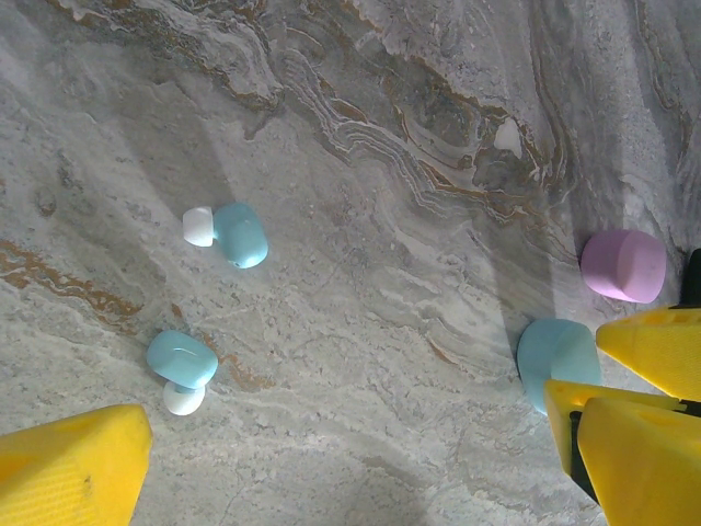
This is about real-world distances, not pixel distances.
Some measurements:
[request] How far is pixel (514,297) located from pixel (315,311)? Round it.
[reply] Around 12 cm, point to point.
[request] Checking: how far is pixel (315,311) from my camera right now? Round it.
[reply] Maybe 17 cm.
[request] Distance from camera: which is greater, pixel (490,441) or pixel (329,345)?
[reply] Pixel (490,441) is further away.
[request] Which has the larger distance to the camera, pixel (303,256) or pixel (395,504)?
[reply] Pixel (395,504) is deeper.
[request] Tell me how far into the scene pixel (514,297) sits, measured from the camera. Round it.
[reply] The camera is 23 cm from pixel (514,297).
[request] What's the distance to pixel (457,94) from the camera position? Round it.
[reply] Pixel (457,94) sits about 20 cm away.
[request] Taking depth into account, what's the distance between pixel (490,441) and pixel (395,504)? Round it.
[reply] They're about 6 cm apart.
